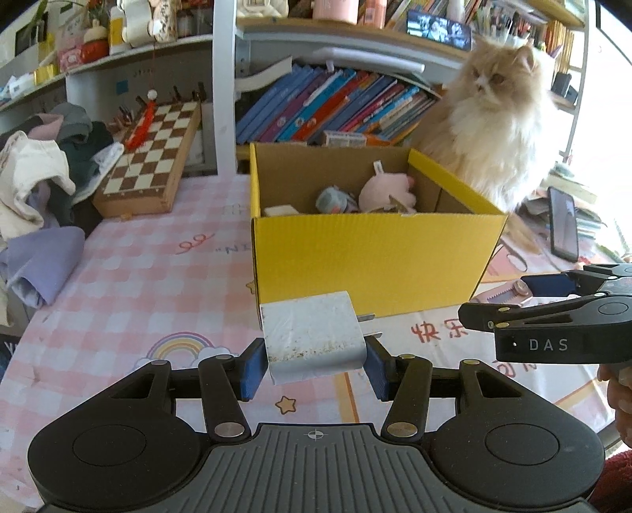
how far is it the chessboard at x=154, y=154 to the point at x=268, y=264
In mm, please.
Roughly 379 millimetres.
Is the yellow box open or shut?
Open
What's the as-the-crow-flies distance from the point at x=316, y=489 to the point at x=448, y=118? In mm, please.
~479 millimetres
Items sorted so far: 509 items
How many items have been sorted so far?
So far, 509 items have been sorted.
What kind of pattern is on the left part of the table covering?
Pink and white checks
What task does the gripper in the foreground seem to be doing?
It seems to be moving a white plug adapter, perhaps to put it in the yellow box.
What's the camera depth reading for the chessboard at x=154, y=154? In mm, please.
Its depth is about 426 millimetres.
